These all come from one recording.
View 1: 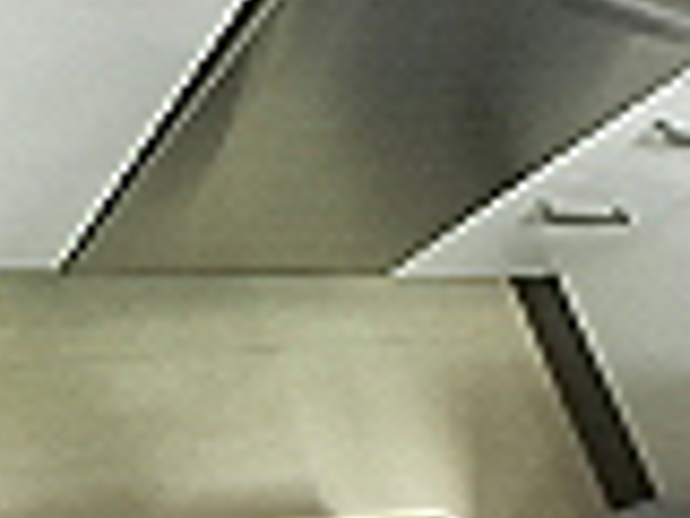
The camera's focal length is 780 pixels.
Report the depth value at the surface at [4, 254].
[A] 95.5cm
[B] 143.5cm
A
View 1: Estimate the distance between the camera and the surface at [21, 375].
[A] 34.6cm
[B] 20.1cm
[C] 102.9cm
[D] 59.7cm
C
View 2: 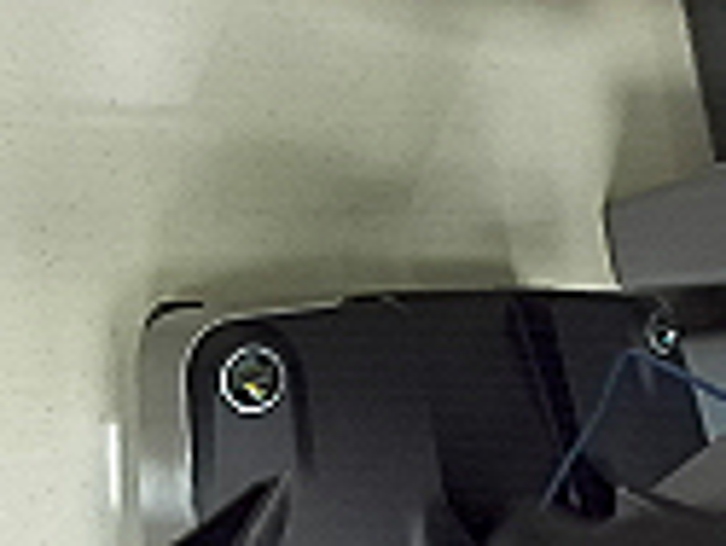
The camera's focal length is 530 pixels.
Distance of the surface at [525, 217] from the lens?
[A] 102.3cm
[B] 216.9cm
A
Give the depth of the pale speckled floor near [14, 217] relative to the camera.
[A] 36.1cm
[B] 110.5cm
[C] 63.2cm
C
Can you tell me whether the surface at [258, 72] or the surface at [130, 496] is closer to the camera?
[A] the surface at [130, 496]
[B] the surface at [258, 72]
A
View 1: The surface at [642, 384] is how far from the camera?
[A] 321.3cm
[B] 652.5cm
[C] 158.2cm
C
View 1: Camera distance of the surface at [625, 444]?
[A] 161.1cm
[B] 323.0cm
A
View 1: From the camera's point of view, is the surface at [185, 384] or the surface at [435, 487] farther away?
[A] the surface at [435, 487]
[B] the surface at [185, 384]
A
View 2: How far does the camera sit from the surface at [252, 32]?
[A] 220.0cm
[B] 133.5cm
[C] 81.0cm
C
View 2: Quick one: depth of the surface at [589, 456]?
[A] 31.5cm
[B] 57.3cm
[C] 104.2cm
B
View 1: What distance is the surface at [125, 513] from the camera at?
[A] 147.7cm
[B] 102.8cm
B
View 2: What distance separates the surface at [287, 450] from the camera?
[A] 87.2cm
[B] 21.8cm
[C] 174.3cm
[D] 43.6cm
D
